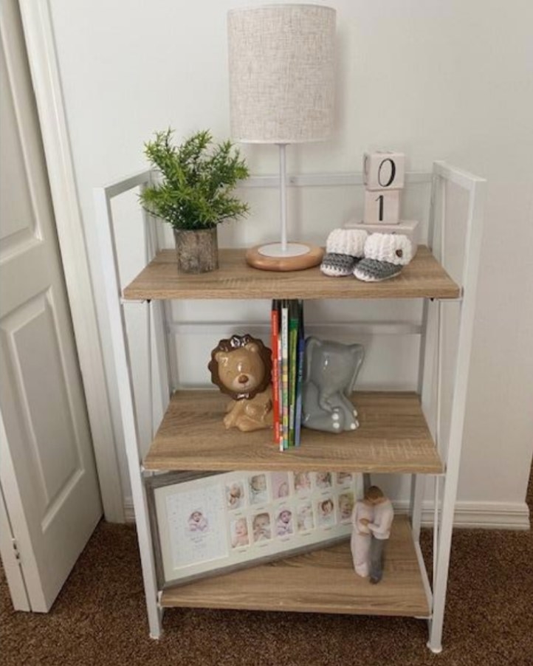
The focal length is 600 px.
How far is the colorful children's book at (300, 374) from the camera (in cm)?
122.2
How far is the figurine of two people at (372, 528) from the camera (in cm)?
137.4
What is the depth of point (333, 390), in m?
1.30
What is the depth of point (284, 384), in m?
1.19
